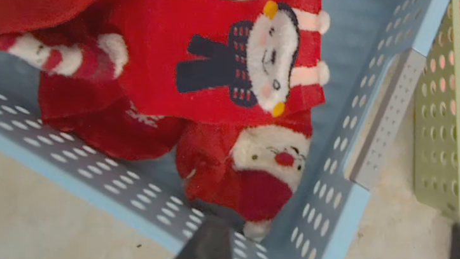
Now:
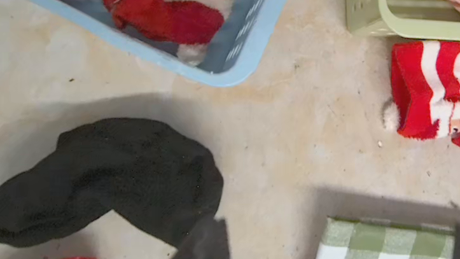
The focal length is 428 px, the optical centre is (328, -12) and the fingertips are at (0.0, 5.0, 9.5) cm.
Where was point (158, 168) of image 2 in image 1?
out of view
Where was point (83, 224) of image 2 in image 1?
out of view
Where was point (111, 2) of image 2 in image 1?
[184, 173]
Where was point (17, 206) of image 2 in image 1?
out of view
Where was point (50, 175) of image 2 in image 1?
out of view
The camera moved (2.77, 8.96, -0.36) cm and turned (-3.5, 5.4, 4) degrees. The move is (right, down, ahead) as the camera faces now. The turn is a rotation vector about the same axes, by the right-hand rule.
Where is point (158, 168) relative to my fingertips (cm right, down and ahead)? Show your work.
In image 1: out of view, so can't triangulate
Estimated depth ≈ 24.6 cm
Right of the camera ≈ -9.8 cm
Down from the camera ≈ 9.7 cm
From the fingertips = (right, down, depth) - fingertips = (-9.8, 9.7, 24.6) - (0.0, 5.0, 9.5) = (-9.8, 4.7, 15.1) cm
Between the fingers? no
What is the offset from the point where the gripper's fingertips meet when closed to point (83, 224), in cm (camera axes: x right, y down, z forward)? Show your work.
In image 1: out of view, so can't triangulate
Estimated depth ≈ 23.3 cm
Right of the camera ≈ -13.5 cm
Down from the camera ≈ 12.0 cm
From the fingertips = (right, down, depth) - fingertips = (-13.5, 12.0, 23.3) - (0.0, 5.0, 9.5) = (-13.5, 7.0, 13.8) cm
Between the fingers? no
